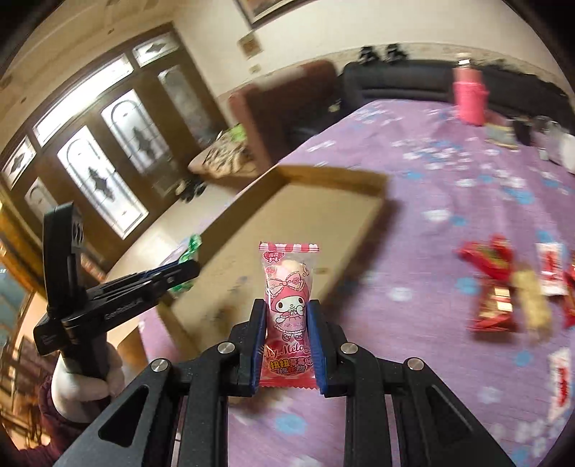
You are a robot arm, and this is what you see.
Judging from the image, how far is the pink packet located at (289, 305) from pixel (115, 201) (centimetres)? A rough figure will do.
around 309 centimetres
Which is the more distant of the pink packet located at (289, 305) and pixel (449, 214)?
pixel (449, 214)
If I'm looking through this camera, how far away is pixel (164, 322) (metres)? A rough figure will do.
around 0.21 metres
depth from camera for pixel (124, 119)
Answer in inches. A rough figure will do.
around 73 inches
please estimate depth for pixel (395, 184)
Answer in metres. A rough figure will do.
around 0.28 metres
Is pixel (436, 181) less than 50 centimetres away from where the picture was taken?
yes
